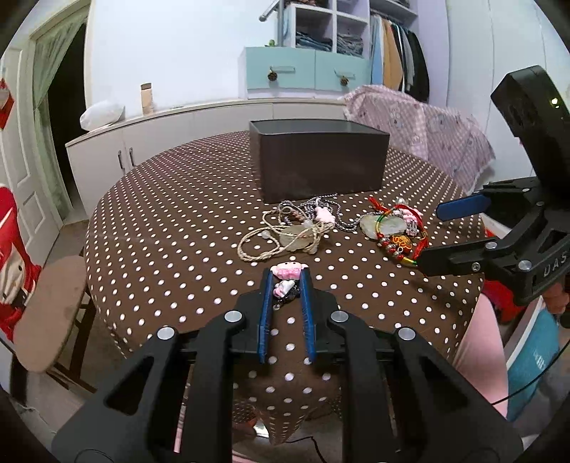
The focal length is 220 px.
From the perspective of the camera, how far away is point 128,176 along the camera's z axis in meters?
0.291

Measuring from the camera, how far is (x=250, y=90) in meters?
0.962

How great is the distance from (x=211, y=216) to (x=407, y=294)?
170 millimetres

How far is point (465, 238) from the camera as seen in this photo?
0.166m

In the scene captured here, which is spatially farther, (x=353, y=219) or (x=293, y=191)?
(x=293, y=191)

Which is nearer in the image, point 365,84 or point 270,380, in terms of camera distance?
point 270,380

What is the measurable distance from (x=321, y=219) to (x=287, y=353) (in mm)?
111

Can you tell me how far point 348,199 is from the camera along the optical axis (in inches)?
8.76

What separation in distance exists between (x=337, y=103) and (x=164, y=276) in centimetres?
116.2

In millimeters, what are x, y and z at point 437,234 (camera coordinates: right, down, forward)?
(143, 13, 174)

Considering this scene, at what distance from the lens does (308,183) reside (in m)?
0.211

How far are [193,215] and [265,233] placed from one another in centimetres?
7.7

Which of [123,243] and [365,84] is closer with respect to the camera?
[123,243]

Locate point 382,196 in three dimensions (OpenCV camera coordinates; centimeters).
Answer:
(10.7, -2.7, 23.1)

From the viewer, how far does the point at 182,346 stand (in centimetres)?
6.3

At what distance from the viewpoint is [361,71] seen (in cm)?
102.6

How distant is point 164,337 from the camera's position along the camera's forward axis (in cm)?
6.0

